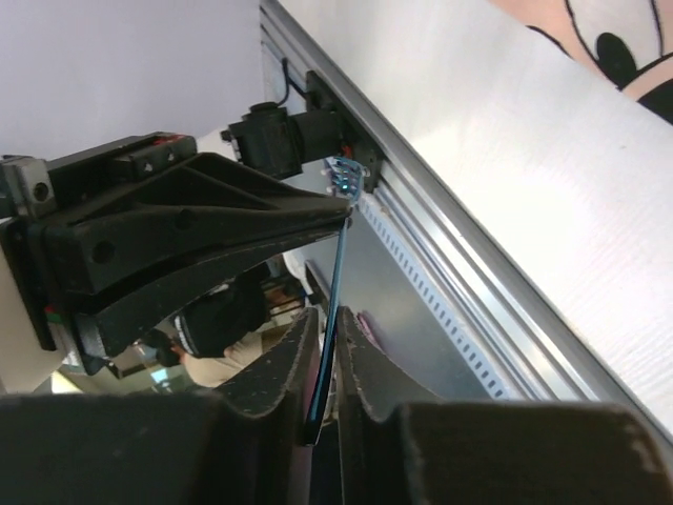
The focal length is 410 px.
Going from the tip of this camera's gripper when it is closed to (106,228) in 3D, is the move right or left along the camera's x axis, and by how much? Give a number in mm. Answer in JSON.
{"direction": "left", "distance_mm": 70}

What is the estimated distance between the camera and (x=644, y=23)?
0.644 ft

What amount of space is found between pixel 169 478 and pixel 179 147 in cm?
18.6

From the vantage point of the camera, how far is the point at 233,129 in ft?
1.519

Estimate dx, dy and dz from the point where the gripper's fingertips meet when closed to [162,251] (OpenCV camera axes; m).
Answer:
(-0.060, -0.022, 0.002)

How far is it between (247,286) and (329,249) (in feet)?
8.970

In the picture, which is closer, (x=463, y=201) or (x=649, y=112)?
(x=649, y=112)

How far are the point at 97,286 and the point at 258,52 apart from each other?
0.723 meters

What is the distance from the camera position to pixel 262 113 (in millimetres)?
468

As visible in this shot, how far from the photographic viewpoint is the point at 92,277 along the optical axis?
5.10 inches

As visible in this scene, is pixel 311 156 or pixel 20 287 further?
pixel 311 156

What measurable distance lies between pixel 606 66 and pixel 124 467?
27.3 cm

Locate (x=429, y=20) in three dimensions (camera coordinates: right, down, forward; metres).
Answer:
(0.075, -0.190, 0.330)

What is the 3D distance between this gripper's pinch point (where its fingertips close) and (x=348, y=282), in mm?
587

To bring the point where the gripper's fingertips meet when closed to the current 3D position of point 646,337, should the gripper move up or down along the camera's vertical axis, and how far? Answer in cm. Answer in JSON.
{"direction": "down", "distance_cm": 3.0}

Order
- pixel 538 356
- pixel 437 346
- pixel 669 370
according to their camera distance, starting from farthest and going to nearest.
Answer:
1. pixel 437 346
2. pixel 538 356
3. pixel 669 370

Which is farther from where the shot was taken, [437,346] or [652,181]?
[437,346]

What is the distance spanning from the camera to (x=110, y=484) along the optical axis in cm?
2.9

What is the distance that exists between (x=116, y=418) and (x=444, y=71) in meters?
0.360

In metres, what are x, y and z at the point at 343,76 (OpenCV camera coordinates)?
(0.008, -0.218, 0.498)

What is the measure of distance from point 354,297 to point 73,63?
58.1cm

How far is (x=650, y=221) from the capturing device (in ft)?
0.740

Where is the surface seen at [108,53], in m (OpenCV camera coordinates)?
(-0.356, -0.317, 0.637)

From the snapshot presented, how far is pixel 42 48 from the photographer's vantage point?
0.595 m

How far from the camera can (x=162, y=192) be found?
173 millimetres

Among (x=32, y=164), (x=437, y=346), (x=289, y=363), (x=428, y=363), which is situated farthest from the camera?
(x=428, y=363)

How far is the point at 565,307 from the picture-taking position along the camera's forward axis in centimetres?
30.3
